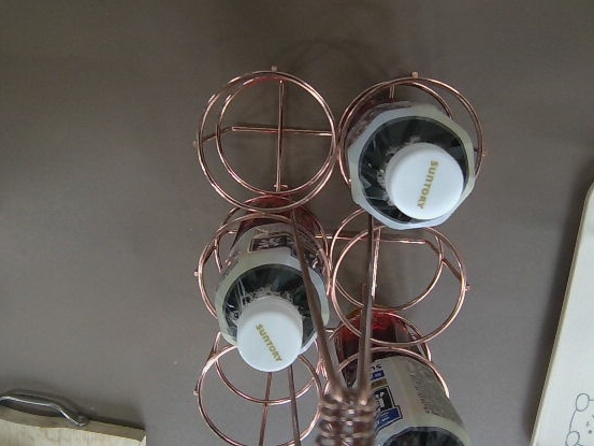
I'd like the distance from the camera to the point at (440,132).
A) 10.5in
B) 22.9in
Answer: A) 10.5in
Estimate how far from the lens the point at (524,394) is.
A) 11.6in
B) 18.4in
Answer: B) 18.4in
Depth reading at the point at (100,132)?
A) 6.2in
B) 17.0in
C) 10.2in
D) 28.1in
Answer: B) 17.0in
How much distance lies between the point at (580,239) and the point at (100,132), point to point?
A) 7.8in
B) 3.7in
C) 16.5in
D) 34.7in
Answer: C) 16.5in
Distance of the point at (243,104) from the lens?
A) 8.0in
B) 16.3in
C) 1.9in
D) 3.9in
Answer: B) 16.3in
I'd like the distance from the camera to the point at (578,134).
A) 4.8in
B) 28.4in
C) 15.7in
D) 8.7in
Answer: C) 15.7in
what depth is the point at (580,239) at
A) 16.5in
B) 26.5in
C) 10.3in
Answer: A) 16.5in
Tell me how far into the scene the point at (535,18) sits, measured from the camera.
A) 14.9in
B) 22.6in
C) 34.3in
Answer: A) 14.9in
